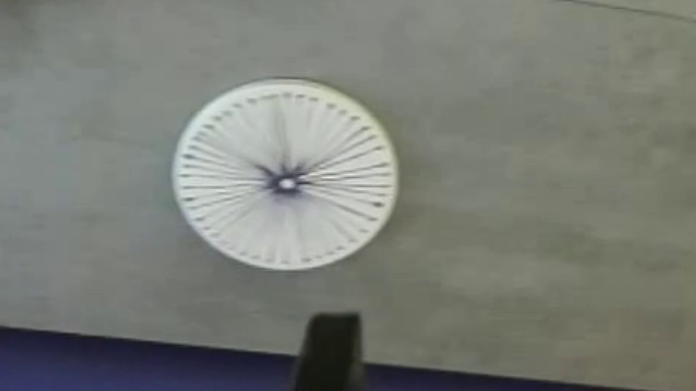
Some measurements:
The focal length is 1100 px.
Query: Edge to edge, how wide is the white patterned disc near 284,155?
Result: 10.6 centimeters
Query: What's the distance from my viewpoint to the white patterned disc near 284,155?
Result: 52.0 centimeters
